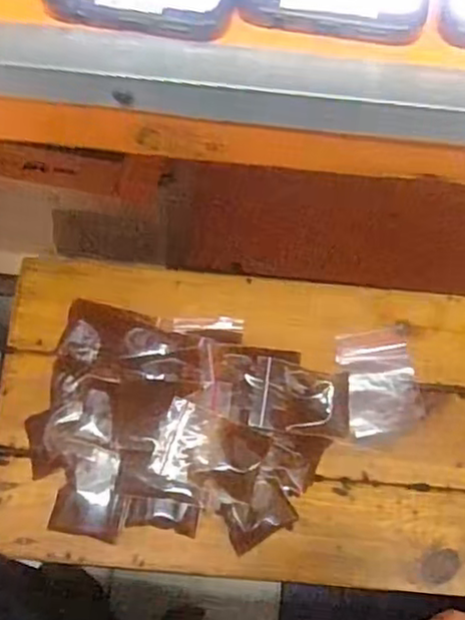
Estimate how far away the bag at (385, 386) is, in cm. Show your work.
Edges: (369, 332), (388, 440)
Real span ≈ 10.4 cm
Span in the image = sqrt((388 - 369)^2 + (440 - 332)^2) = 110 px
Focal length ≈ 670 px
Depth = focal length * real span / span in the image = 670 * 10.4 / 110 = 63.3 cm
